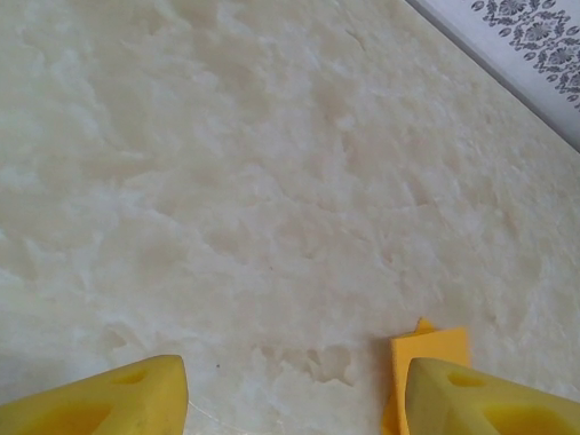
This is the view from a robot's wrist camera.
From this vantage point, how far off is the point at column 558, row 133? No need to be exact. The camera is 71cm from the point at column 558, row 133.
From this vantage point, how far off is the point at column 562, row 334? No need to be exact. The camera is 53cm from the point at column 562, row 334.
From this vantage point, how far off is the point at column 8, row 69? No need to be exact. The camera is 24cm from the point at column 8, row 69.
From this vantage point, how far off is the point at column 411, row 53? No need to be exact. The camera is 50cm from the point at column 411, row 53.
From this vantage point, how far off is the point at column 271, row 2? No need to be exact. The camera is 38cm from the point at column 271, row 2.
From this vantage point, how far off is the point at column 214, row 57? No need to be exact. The camera is 33cm from the point at column 214, row 57.
